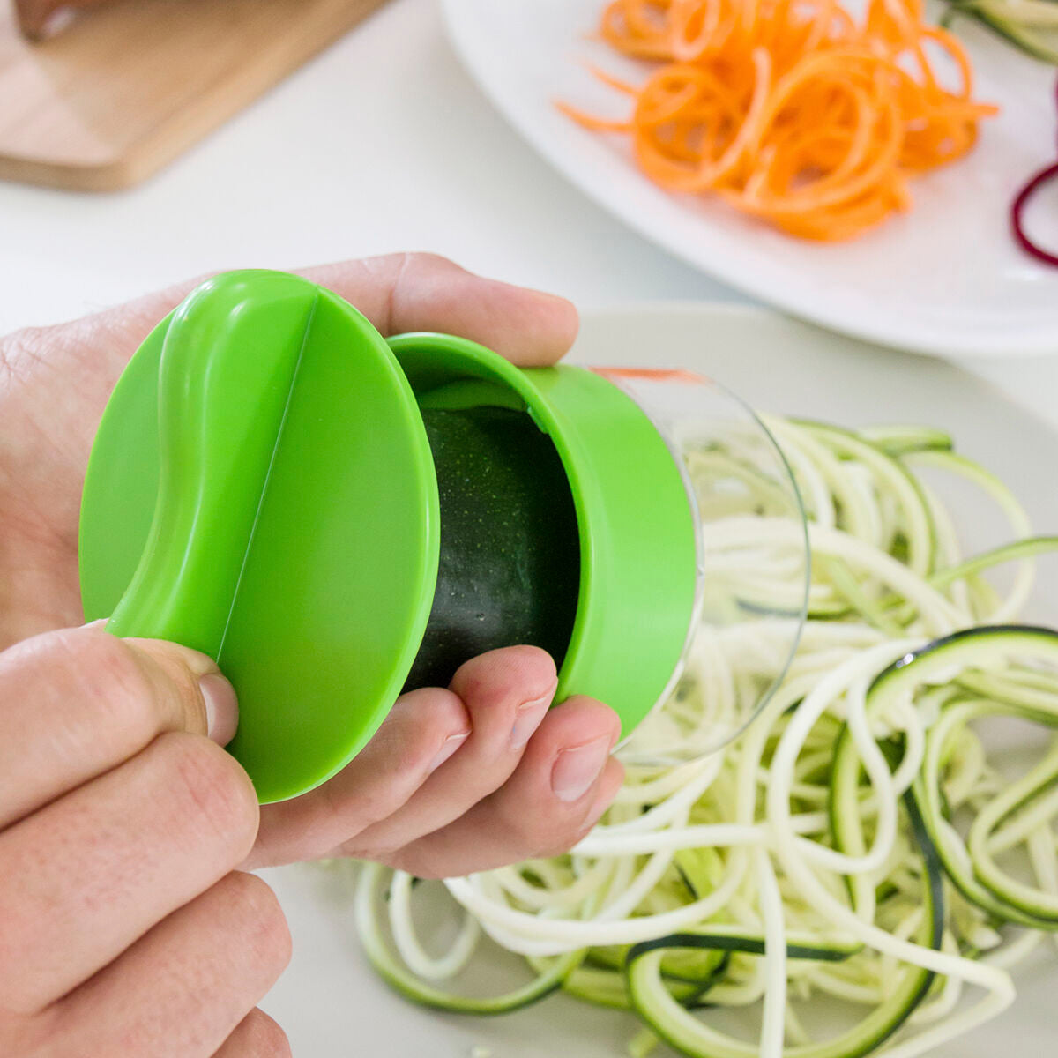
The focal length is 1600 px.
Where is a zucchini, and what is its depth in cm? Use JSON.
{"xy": [497, 540], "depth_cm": 24.8}
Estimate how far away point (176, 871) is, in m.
0.197
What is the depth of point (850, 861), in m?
0.333
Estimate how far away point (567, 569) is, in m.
0.258
